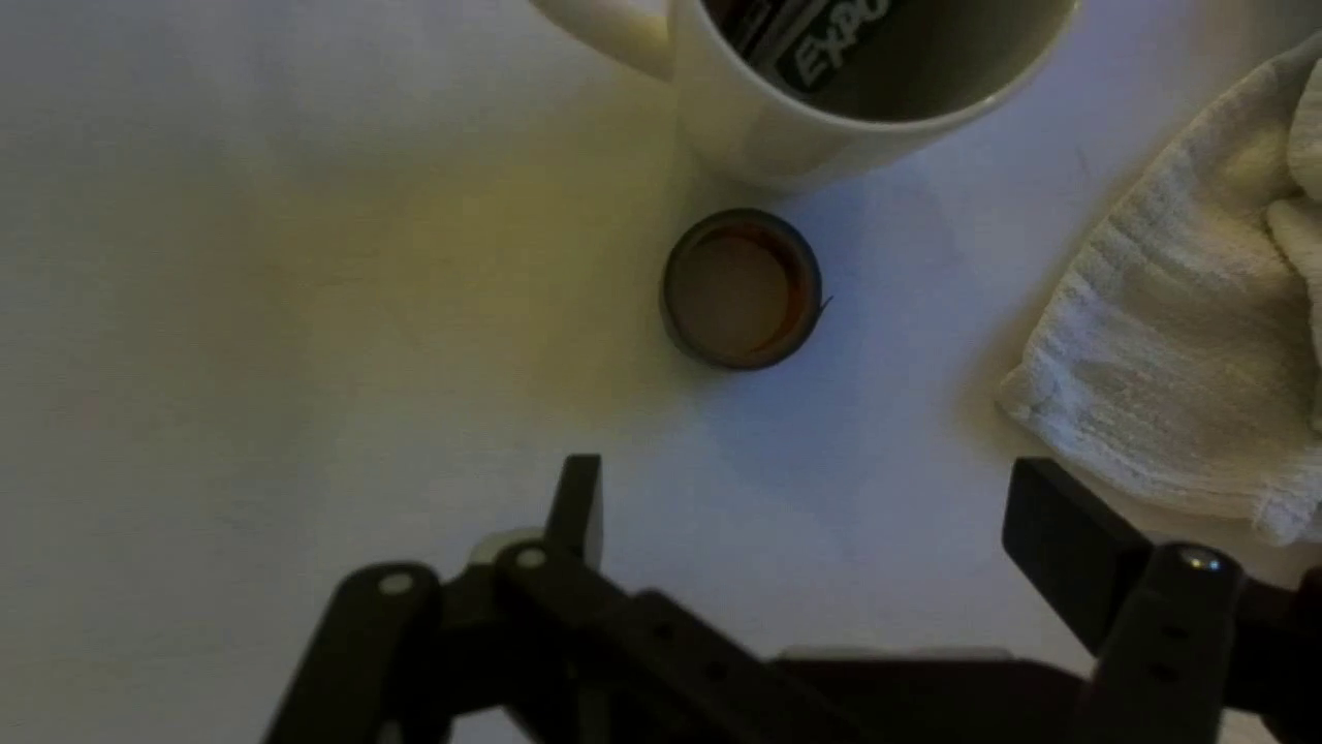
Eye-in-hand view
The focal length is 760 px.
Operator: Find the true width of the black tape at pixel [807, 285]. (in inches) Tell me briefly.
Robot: Around 1.8 inches, I'd say.
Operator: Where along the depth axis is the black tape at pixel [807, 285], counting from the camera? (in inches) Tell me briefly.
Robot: About 8.8 inches from the camera.
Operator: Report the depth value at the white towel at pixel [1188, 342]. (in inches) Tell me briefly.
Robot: The white towel at pixel [1188, 342] sits about 9.9 inches away.
